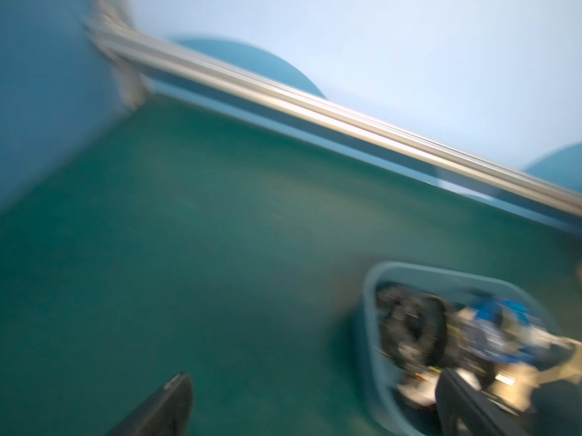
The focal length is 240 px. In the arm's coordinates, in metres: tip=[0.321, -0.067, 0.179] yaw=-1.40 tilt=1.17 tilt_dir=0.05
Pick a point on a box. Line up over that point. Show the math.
Box: pixel (370, 321)
Spot straight below the gripper: (265, 411)
Error right in the picture ≈ 0.081 m
Error up in the picture ≈ 0.060 m
Picture right, in the arm's axes = (cos(yaw), sin(yaw)) = (cos(-1.40), sin(-1.40)) = (0.170, -0.985)
Picture up, in the arm's axes = (-sin(yaw), cos(yaw)) = (0.985, 0.170)
Move = error right · picture right + error up · picture up = 0.081 · (0.170, -0.985) + 0.060 · (0.985, 0.170) = (0.073, -0.070) m
Goal = tip + move = (0.321, -0.067) + (0.073, -0.070) = (0.394, -0.137) m
Distance to move = √(0.073² + (-0.070)²) = 0.101 m
Lined up before moving (within 0.02 m)? 0.101 ≥ 0.02, so no
